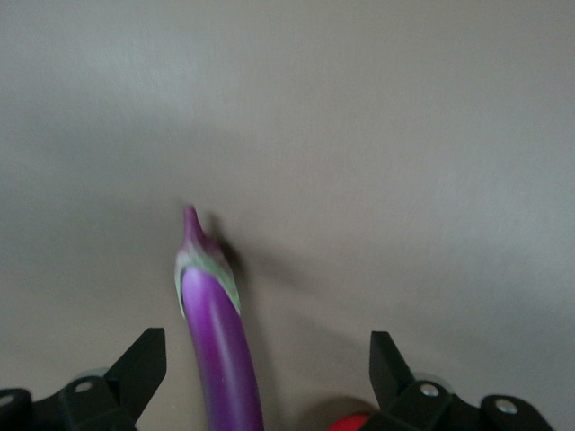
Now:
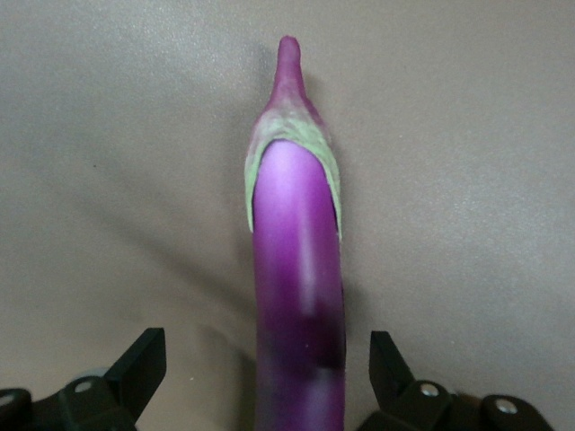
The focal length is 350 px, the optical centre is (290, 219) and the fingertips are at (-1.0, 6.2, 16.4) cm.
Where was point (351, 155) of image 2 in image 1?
[244, 255]
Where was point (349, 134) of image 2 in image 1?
[241, 243]
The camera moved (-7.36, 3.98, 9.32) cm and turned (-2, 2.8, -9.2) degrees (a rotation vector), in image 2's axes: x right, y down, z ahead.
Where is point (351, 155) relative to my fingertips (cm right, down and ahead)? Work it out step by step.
Match in image 1: (244, 255)
Lens distortion: small
Without the rotation = (244, 255) rotated by (2, -2.8, 9.2) degrees = (222, 234)
Parallax in x = 222 - 351 = -129 px
Pixels from centre = 222 - 290 = -68 px
Depth = (focal length · move right - pixels from centre · move ahead) / parallax = (350 · (-7.36) - (-68) · 9.32) / (-129) = (-2576 - (-633.76)) / (-129) = -1942.24 / (-129) = 15.1 cm
Right of the camera = (x - centre x) · depth / focal length = (351 - 290) · 15.1 / 350 = 2.6 cm
Down from the camera = (y - centre y) · depth / focal length = (155 - 219) · 15.1 / 350 = -2.8 cm
From the fingertips = (right, down, depth) - fingertips = (2.6, -2.8, 15.1) - (-1.0, 6.2, 16.4) = (3.6, -9.0, -1.3) cm
Between the fingers? no
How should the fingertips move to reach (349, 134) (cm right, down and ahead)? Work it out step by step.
Match in image 1: (241, 243)
Lens distortion: small
Without the rotation = (241, 243) rotated by (2, -2.8, 9.2) degrees = (221, 221)
Parallax in x = 221 - 349 = -128 px
Pixels from centre = 221 - 290 = -69 px
Depth = (focal length · move right - pixels from centre · move ahead) / parallax = (350 · (-7.36) - (-69) · 9.32) / (-128) = (-2576 - (-643.08)) / (-128) = -1932.92 / (-128) = 15.1 cm
Right of the camera = (x - centre x) · depth / focal length = (349 - 290) · 15.1 / 350 = 2.5 cm
Down from the camera = (y - centre y) · depth / focal length = (134 - 219) · 15.1 / 350 = -3.7 cm
From the fingertips = (right, down, depth) - fingertips = (2.5, -3.7, 15.1) - (-1.0, 6.2, 16.4) = (3.5, -9.9, -1.3) cm
Between the fingers? no
